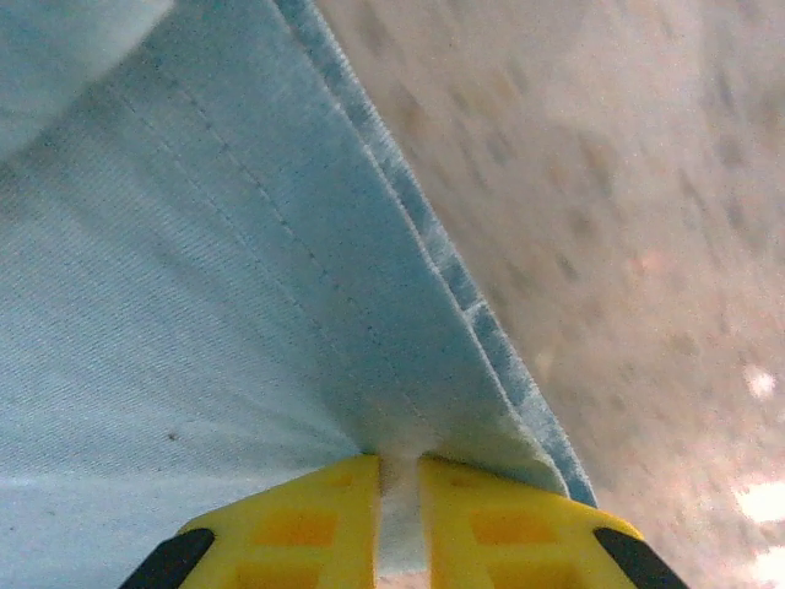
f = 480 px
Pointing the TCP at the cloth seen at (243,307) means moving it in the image up.
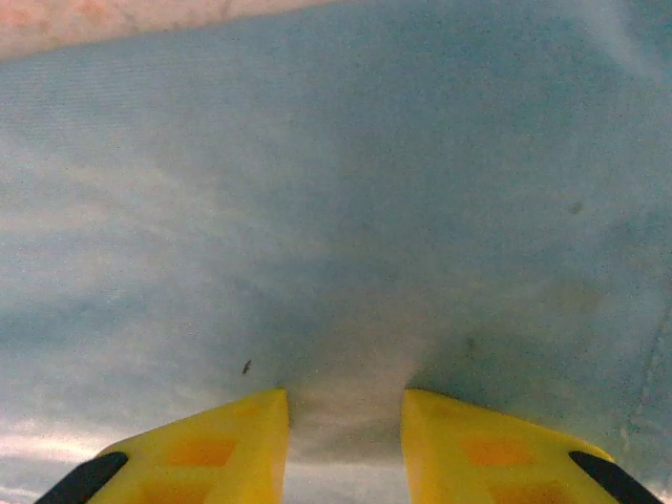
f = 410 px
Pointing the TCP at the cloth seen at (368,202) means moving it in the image up.
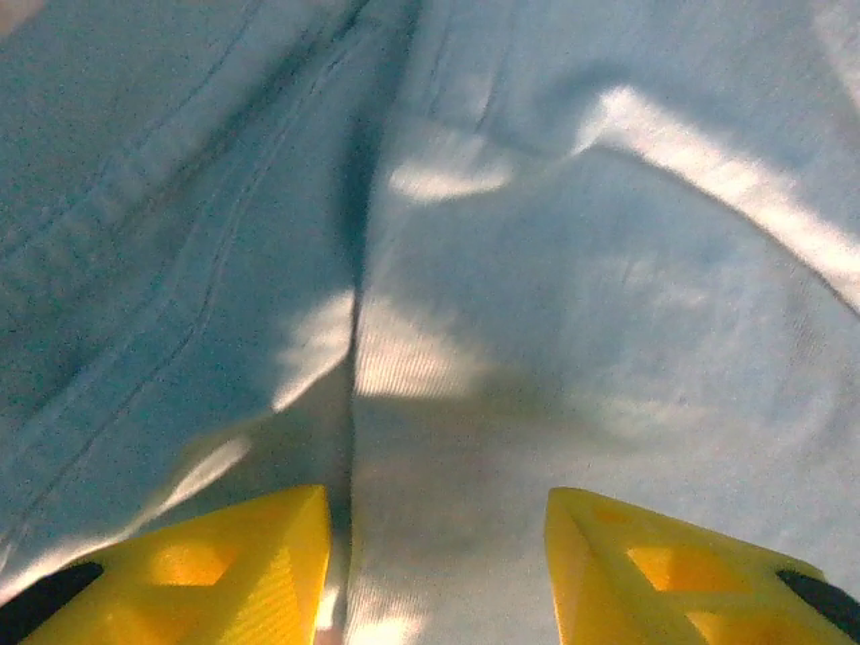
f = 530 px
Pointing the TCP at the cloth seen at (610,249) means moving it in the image up.
